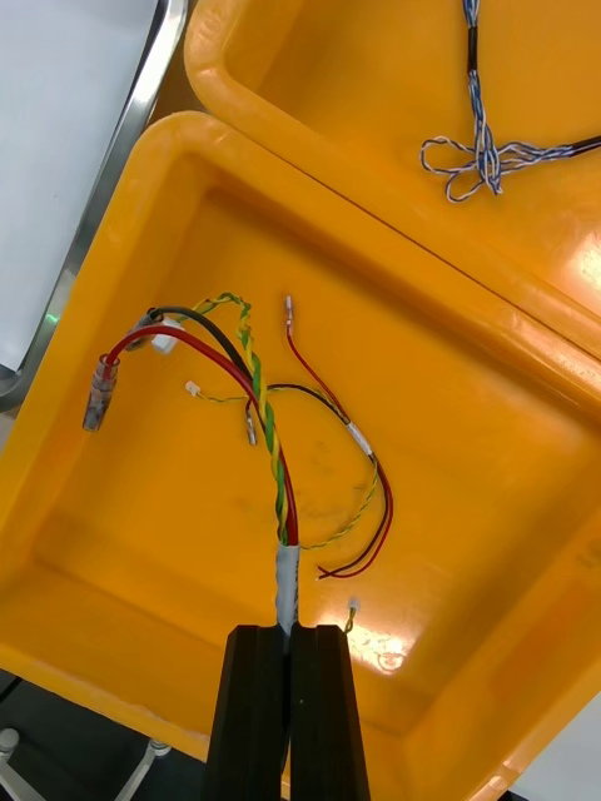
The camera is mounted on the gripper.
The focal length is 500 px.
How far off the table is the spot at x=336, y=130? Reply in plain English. Its height is 0.0 centimetres.
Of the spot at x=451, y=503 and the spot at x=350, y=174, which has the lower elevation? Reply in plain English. The spot at x=451, y=503 is lower.
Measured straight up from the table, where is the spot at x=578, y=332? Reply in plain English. Its height is 6.4 centimetres.
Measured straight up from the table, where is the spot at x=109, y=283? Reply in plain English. It's 6.3 centimetres up.
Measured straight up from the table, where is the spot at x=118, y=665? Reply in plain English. It's 4.4 centimetres up.
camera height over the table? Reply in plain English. The camera is at 28.2 centimetres.
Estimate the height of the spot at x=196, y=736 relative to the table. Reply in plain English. Its height is 6.4 centimetres.
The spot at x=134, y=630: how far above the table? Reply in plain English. It's 1.6 centimetres up.
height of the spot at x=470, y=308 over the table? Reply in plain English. Its height is 6.4 centimetres.
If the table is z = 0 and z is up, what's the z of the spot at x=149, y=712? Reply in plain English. Its height is 6.3 centimetres.
